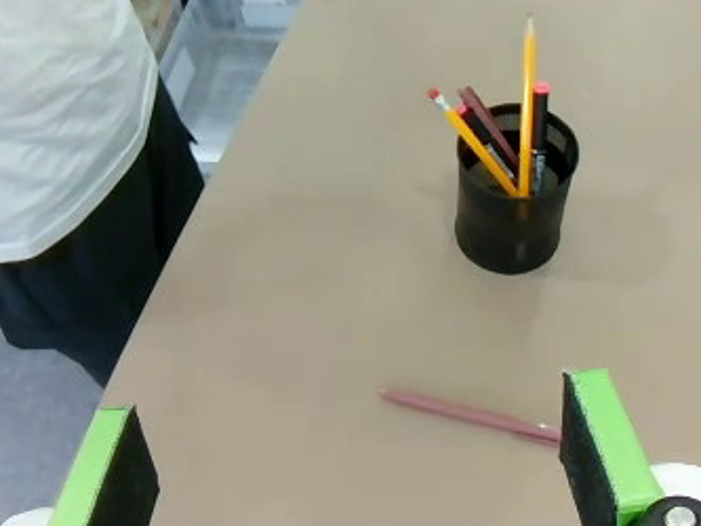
Which sits closer to the camera, the spot at pixel [638, 428] or the spot at pixel [127, 489], in this frame?
spot at pixel [127, 489]

Which sits closer to the camera, the spot at pixel [131, 118] or the spot at pixel [535, 226], in this frame?
spot at pixel [535, 226]

Which sits closer to the camera, the spot at pixel [274, 524] or the spot at pixel [626, 163], in this frame?
spot at pixel [274, 524]

From where this photo was taken, how far away is the spot at pixel [641, 282], in cm? Number only.
55.0

